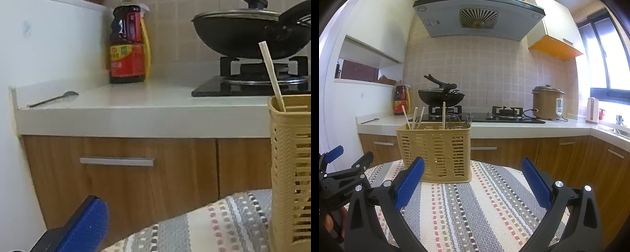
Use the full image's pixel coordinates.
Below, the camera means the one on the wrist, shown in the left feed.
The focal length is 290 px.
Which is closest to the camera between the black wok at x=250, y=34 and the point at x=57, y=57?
The black wok at x=250, y=34
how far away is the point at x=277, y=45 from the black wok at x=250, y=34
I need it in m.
0.065 metres
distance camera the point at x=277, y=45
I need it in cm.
57.3 centimetres
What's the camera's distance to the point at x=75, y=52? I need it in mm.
764 millimetres
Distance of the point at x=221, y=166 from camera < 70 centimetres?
Yes
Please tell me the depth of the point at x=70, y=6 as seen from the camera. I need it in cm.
71.3 centimetres
